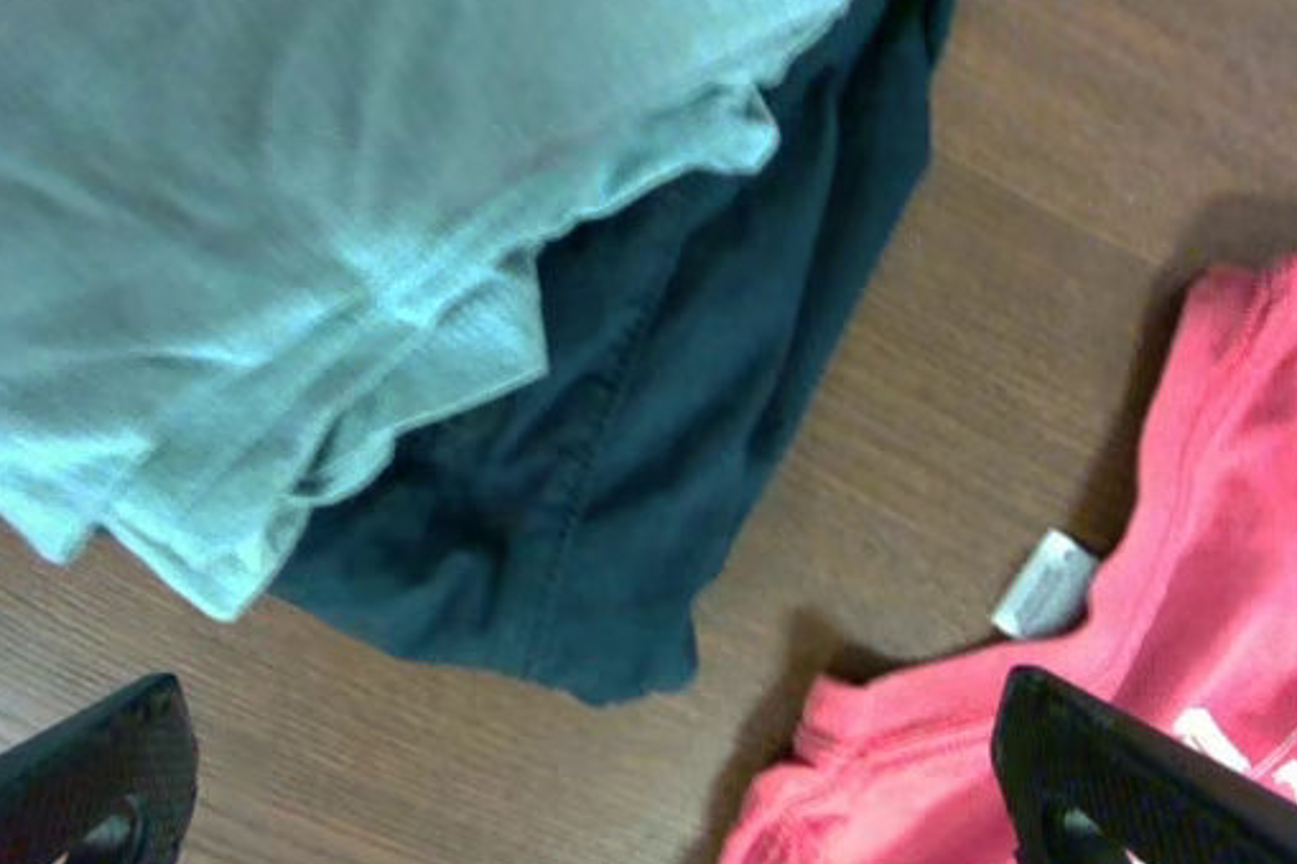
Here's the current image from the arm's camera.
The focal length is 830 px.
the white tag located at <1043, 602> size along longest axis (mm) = 32
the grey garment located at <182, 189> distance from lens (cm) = 14.0
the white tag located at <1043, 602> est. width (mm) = 21
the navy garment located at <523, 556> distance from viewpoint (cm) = 19.2
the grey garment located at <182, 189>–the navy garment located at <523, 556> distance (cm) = 10.3
